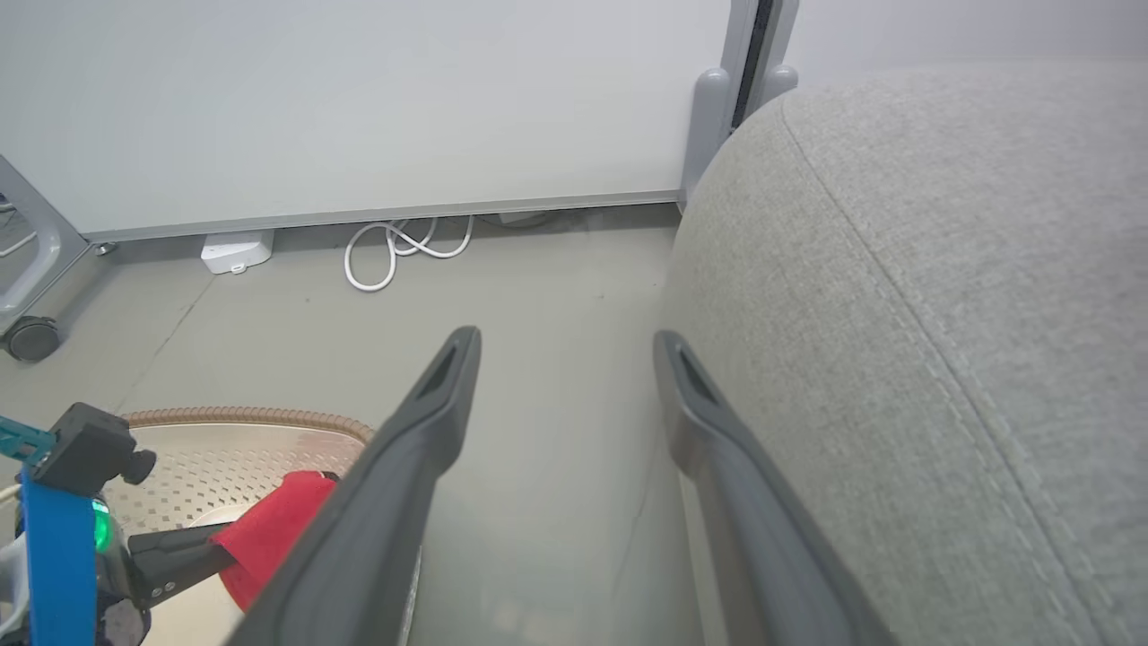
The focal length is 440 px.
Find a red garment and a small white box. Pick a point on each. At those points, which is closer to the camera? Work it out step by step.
Red garment: at (261, 535), depth ≈ 26.2 cm
Small white box: at (233, 249), depth ≈ 66.9 cm
Comparison: 26.2 < 66.9
Answer: red garment
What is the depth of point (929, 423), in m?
0.121
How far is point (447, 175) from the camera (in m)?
0.600
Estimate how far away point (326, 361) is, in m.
0.560
